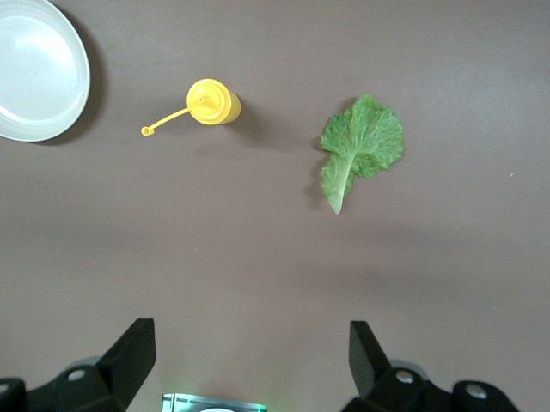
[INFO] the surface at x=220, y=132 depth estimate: 50.2 cm.
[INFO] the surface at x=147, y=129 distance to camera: 37.9 cm.
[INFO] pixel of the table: x=362, y=146
